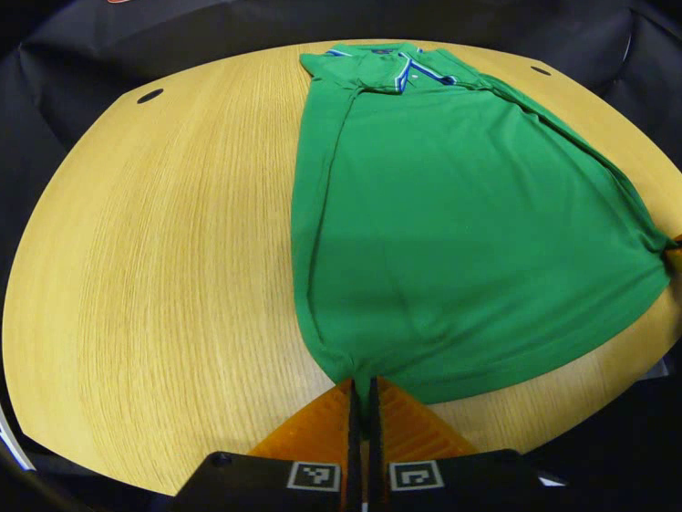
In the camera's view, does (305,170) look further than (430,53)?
No

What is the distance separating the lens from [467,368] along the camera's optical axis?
13.7cm

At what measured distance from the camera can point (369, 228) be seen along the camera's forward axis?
18.6cm

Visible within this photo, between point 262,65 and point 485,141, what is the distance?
0.404 m

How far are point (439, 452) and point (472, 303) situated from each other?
4.01 inches

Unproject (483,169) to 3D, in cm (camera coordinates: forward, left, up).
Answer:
(21.1, -11.6, 8.3)

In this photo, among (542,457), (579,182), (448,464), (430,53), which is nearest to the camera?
(448,464)

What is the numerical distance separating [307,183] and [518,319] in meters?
0.177

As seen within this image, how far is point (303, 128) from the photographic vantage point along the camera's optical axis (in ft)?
0.817

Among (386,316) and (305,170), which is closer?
(386,316)

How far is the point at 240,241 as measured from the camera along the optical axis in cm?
18.8

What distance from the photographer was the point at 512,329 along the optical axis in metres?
0.143

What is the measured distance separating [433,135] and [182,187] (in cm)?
22.8

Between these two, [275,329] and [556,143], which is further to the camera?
[556,143]

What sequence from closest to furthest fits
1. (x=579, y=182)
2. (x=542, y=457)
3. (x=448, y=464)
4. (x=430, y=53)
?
1. (x=448, y=464)
2. (x=542, y=457)
3. (x=579, y=182)
4. (x=430, y=53)

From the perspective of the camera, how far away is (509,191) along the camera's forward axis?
0.197 metres

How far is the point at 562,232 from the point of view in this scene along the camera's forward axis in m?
0.175

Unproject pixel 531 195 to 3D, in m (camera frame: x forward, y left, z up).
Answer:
(0.195, -0.151, 0.057)

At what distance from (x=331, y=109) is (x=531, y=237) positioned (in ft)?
0.755

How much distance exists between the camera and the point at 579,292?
5.86 inches

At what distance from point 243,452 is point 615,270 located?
0.295 meters

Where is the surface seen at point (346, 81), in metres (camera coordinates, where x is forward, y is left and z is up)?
(0.295, 0.000, 0.239)

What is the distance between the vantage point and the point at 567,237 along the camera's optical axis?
0.173 meters
